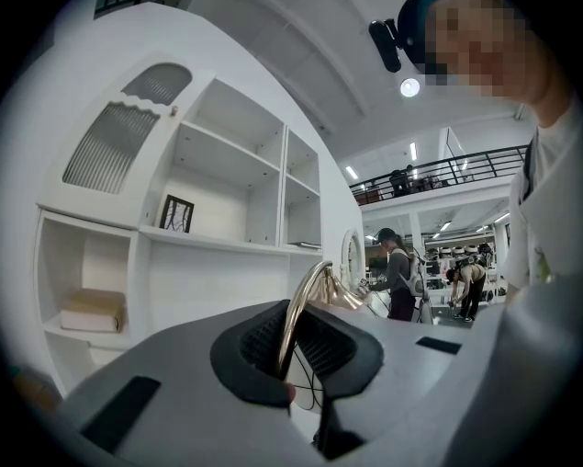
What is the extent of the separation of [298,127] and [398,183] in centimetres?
419.3

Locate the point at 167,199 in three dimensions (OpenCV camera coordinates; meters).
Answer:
(-0.455, -0.125, 0.401)

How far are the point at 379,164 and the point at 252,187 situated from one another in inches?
255.58

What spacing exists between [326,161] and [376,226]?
3.93 m

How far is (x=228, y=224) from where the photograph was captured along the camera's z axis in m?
0.61

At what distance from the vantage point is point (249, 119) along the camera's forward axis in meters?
0.57

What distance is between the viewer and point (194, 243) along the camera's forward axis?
1.215ft

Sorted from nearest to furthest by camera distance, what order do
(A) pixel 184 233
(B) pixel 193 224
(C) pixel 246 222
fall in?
1. (A) pixel 184 233
2. (B) pixel 193 224
3. (C) pixel 246 222

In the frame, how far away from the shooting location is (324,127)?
4259 millimetres

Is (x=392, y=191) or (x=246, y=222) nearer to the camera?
(x=246, y=222)

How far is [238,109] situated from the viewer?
51.2 cm

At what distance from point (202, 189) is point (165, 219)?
20.6 centimetres

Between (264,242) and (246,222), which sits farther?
(246,222)

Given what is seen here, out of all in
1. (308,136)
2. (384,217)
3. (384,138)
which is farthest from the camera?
(384,138)

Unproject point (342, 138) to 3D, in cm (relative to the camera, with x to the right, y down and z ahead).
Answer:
(195.9, -362.7, 448.9)

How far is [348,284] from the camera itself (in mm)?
1401

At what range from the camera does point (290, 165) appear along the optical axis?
92.5 cm

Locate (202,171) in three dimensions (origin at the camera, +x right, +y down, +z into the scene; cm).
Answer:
(-39.1, -27.2, 51.8)

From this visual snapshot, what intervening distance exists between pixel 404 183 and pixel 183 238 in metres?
5.24

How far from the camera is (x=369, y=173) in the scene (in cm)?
541.1

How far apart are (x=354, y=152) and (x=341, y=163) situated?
719mm

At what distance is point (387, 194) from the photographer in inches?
151.49

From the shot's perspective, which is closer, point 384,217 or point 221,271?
point 221,271
